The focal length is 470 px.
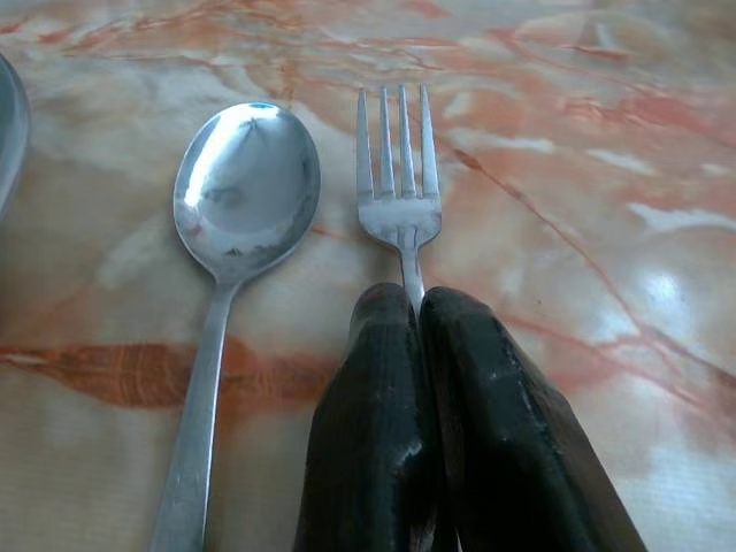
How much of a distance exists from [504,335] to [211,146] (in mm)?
113

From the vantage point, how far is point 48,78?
0.185 m

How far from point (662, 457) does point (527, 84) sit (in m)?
0.152

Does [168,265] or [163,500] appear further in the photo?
[168,265]

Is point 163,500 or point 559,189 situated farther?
point 559,189

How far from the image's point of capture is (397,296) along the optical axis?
0.101 metres

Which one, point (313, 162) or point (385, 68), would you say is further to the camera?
point (385, 68)

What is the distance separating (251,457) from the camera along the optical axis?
0.094 m

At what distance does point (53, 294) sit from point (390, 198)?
0.094 meters

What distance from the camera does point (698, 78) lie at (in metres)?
0.201

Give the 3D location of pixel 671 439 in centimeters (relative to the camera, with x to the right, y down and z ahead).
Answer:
(6.4, 3.5, 9.7)

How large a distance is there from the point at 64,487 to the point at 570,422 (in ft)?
0.305

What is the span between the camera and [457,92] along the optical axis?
0.610 feet

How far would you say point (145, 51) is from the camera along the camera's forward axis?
0.666 ft

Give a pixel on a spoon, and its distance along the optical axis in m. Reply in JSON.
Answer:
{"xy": [236, 219], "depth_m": 0.134}

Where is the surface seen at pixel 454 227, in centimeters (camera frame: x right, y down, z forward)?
(2.5, -1.3, 13.4)

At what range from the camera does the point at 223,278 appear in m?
0.117

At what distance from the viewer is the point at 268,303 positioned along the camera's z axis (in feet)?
0.378
